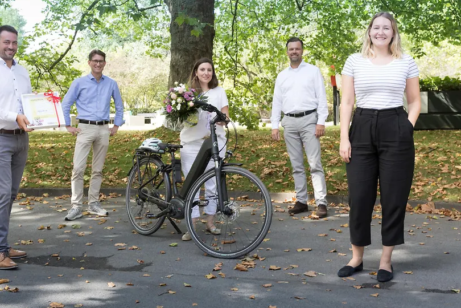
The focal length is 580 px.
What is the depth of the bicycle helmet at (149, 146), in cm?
703.1
